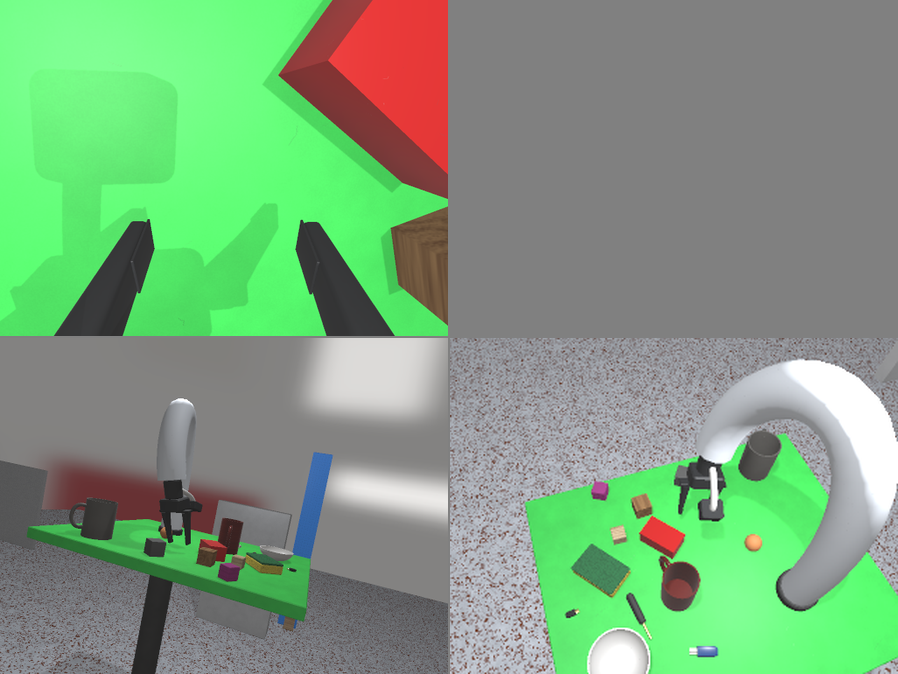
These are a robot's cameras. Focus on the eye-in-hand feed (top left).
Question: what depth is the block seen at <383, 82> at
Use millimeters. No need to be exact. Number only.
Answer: 80

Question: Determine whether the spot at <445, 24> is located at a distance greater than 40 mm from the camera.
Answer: yes

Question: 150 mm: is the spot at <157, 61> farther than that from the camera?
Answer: no

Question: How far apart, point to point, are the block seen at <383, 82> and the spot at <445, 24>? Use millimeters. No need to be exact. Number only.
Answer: 25

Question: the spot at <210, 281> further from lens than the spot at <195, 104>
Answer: yes

